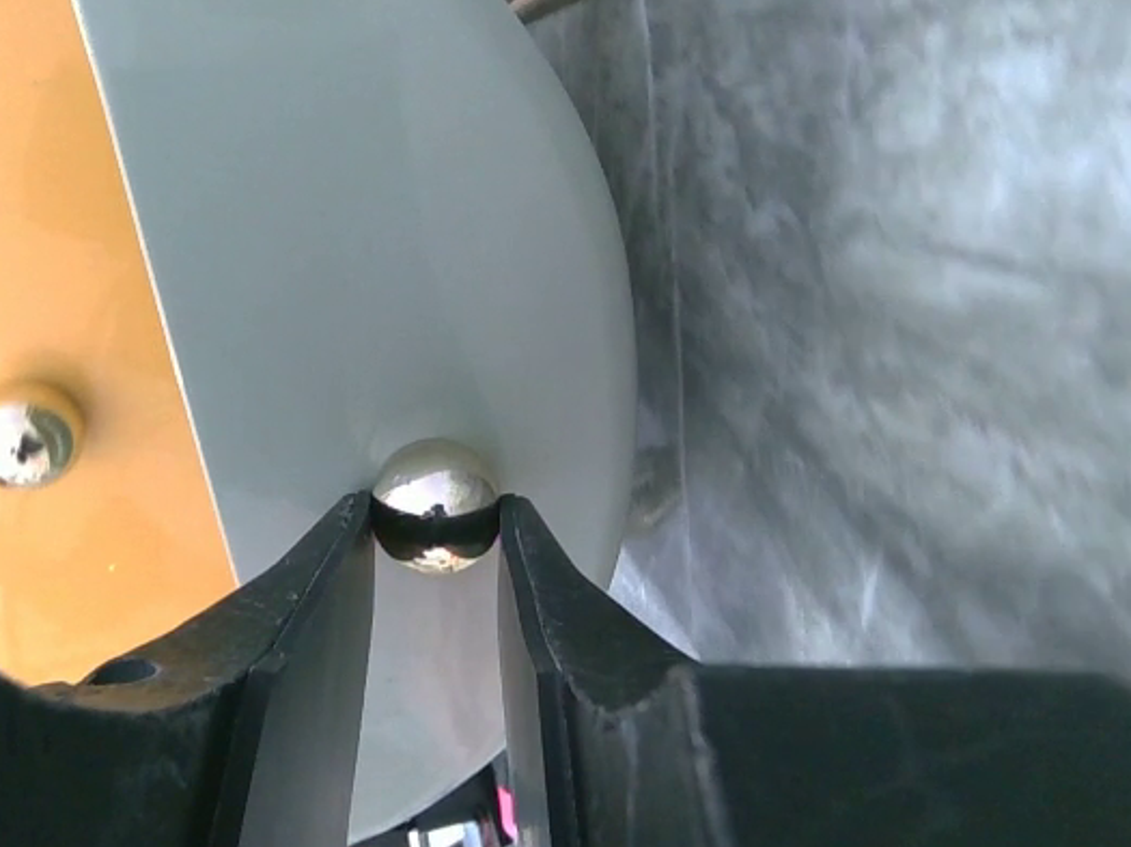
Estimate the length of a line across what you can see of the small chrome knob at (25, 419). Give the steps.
Physical size ≈ 2.1 cm
Edge pixels: (25, 382), (25, 486)
Size in the image = 486 - 382 = 104 px
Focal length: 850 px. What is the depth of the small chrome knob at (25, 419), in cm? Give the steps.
Distance from the camera = focal length × physical size / size in the image = 850 × 2.1 / 104 = 17.2 cm
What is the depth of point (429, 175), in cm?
12.9
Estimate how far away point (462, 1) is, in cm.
12.1
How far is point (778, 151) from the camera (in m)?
0.13
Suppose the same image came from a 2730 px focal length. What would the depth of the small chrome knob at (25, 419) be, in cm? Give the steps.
Distance from the camera = focal length × physical size / size in the image = 2730 × 2.1 / 104 = 55.1 cm
